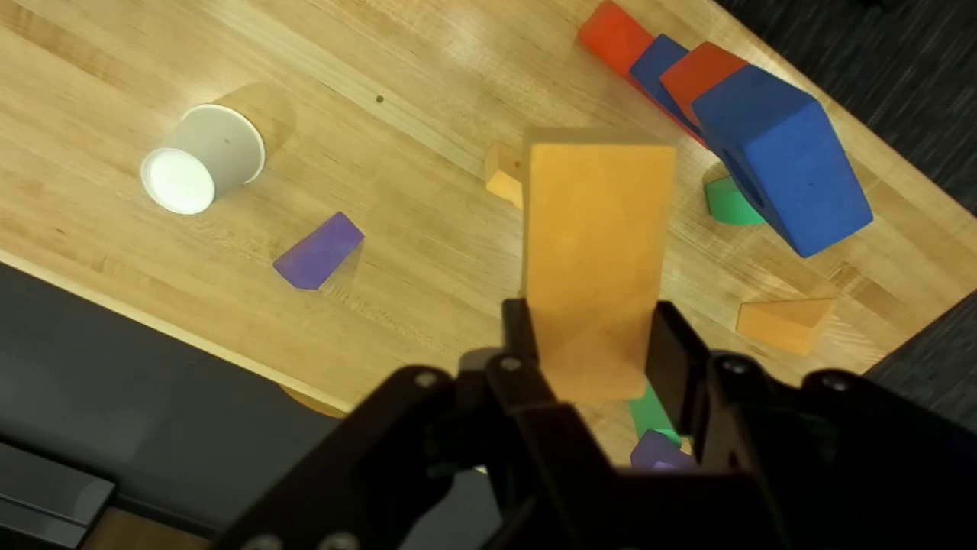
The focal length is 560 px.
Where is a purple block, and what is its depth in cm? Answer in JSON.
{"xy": [318, 252], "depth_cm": 56.3}
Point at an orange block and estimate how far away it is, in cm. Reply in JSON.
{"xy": [600, 260], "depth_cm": 15.8}
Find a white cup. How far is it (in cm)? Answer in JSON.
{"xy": [225, 149], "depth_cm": 47.6}
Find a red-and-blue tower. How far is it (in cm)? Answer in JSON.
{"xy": [763, 130], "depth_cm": 24.8}
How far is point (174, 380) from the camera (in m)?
1.954
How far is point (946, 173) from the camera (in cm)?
155.0
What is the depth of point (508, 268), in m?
0.608
